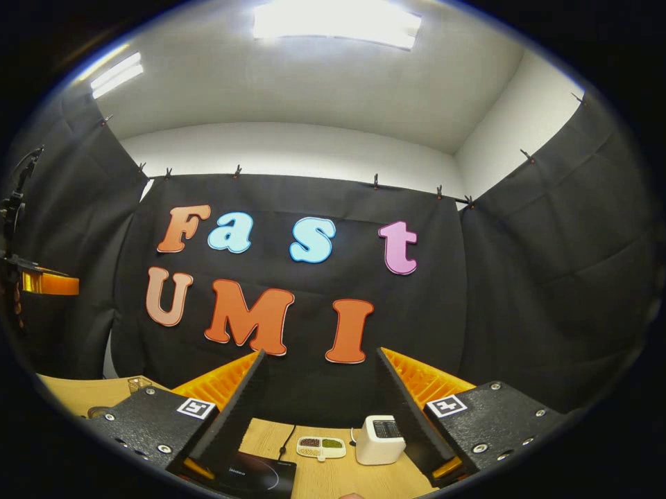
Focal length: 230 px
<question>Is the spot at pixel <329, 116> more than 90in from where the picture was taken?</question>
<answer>no</answer>
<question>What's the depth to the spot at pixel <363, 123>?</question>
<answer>68.4in</answer>
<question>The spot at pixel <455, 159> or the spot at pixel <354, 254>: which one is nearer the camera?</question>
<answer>the spot at pixel <354, 254></answer>
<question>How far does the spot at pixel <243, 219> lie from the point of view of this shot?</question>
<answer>34.5in</answer>
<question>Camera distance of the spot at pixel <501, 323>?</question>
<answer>25.6in</answer>
